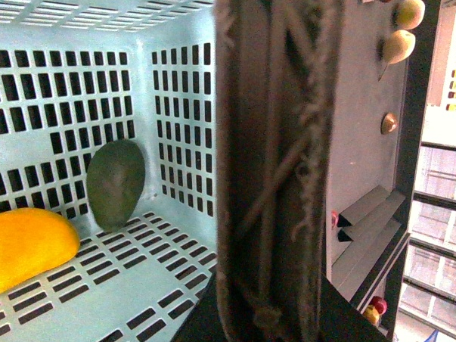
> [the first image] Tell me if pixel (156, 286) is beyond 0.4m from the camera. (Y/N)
N
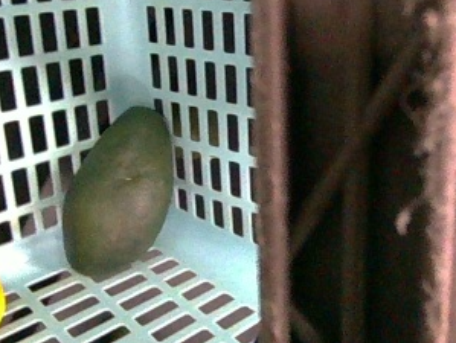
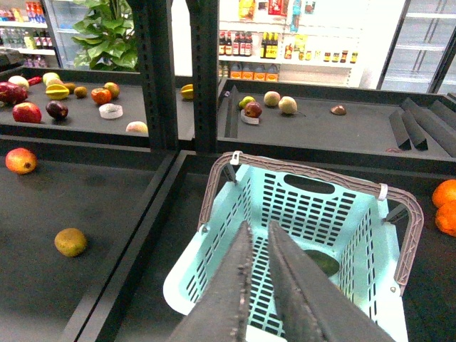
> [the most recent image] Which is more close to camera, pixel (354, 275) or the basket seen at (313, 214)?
pixel (354, 275)
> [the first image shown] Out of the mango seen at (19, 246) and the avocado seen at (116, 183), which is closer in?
mango
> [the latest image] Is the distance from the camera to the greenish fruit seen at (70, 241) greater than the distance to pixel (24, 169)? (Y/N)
N
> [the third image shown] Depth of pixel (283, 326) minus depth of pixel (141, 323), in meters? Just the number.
-0.425
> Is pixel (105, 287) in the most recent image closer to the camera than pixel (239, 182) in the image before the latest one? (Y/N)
N
